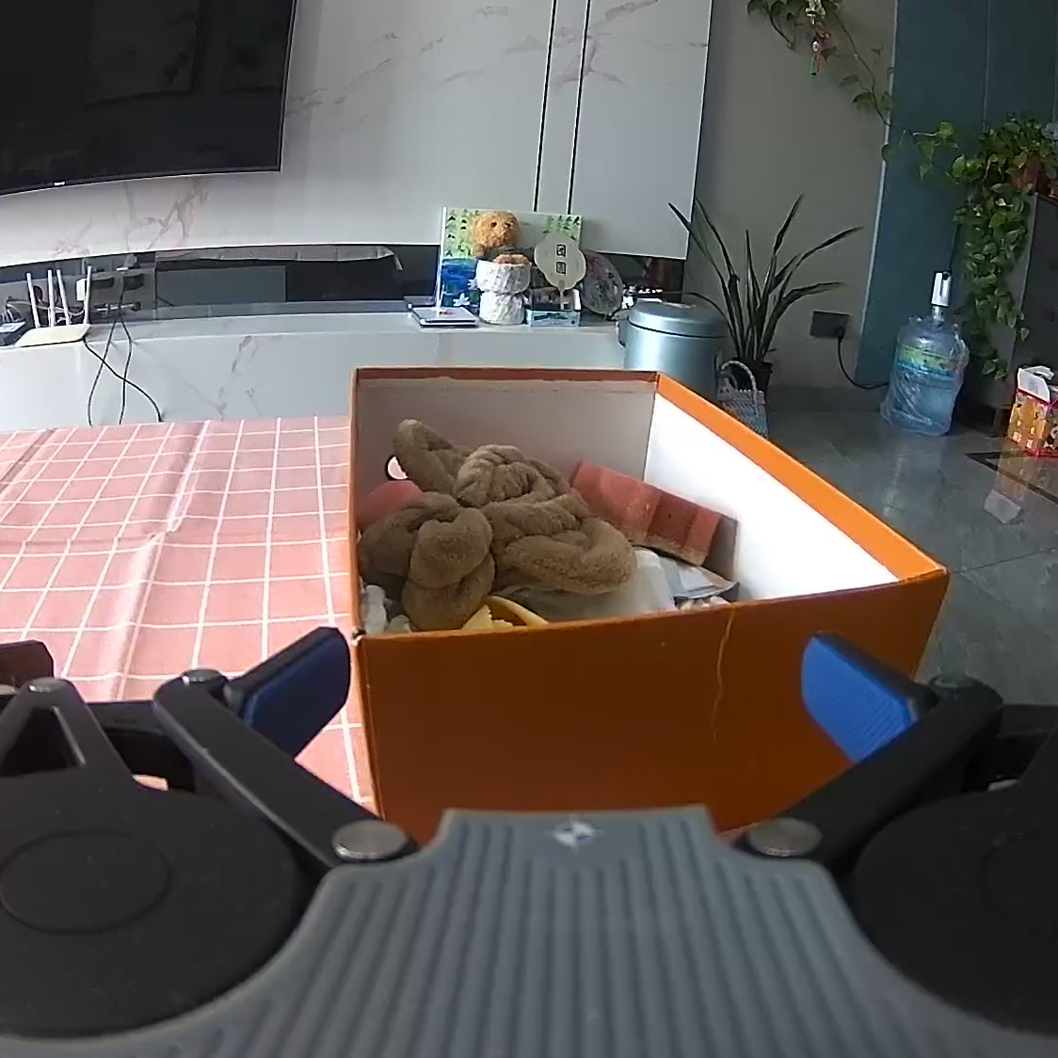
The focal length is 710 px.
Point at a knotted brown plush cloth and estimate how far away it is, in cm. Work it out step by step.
Position in the image: (493, 520)
Opposite edges: (391, 513), (614, 588)
Span in pixels = √((614 − 391)² + (588 − 513)²) = 235 px
Physical span ≈ 10.7 cm
Depth = focal length × physical span / span in pixels = 710 × 10.7 / 235 = 32.3 cm
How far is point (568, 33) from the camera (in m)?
1.677
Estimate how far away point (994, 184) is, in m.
2.118
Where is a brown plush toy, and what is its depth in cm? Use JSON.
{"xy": [493, 232], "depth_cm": 173.0}
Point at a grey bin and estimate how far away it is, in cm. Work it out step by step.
Position in the image: (671, 337)
Opposite edges: (619, 338), (718, 354)
Span in pixels = √((718 − 619)² + (354 − 338)²) = 100 px
Physical span ≈ 24.8 cm
Depth = focal length × physical span / span in pixels = 710 × 24.8 / 100 = 176.1 cm
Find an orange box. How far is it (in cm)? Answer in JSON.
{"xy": [665, 707], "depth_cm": 21.4}
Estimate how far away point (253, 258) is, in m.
1.646
